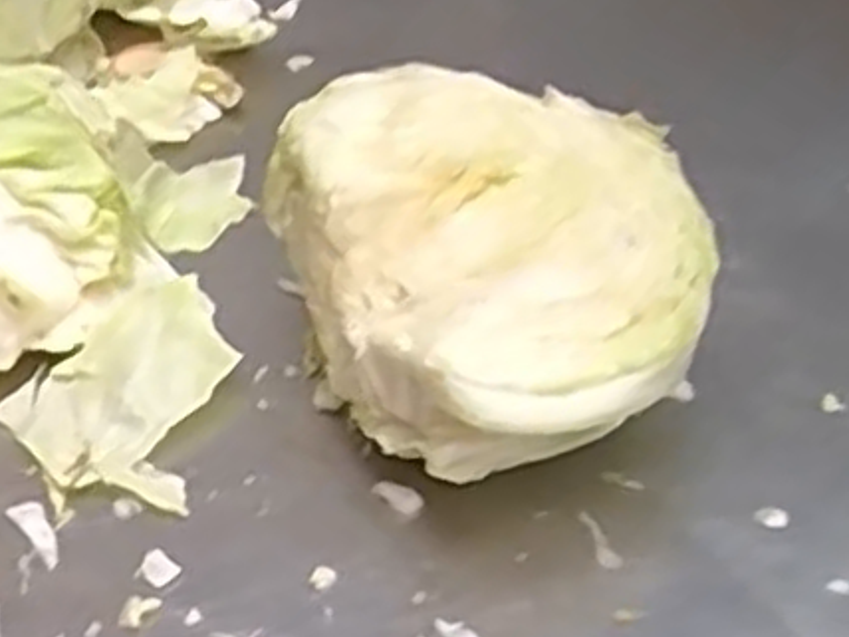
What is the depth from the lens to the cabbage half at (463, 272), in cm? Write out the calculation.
Edge pixels: (273, 233), (716, 233)
True span parallel to the image plane ≈ 15.3 cm
Span in the image = 716 - 273 = 443 px
Focal length ≈ 1350 px
Distance = focal length × true span / span in the image = 1350 × 15.3 / 443 = 46.6 cm
